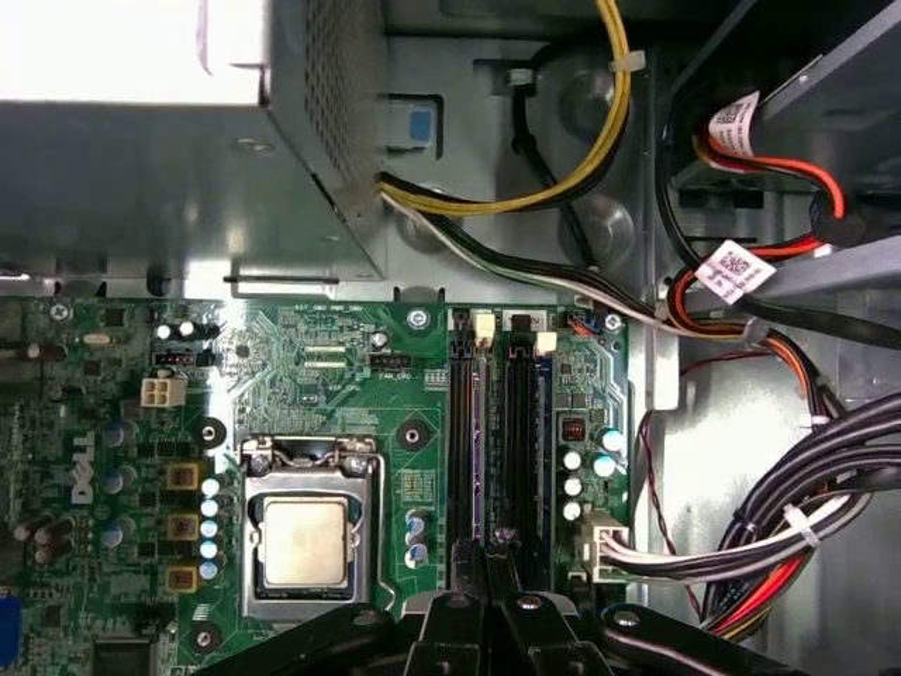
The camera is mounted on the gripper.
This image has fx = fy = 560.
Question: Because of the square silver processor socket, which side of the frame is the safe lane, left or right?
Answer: Right.

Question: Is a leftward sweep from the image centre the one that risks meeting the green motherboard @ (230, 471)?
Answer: Yes.

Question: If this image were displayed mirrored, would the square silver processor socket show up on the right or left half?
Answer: Right.

